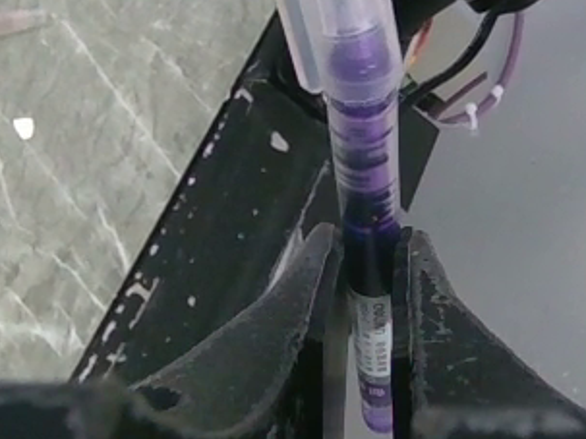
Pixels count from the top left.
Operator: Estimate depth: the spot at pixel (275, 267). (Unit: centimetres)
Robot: Roughly 43.4 centimetres.
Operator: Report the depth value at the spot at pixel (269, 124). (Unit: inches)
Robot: 18.0 inches.
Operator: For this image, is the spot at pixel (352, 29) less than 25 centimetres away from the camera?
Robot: yes
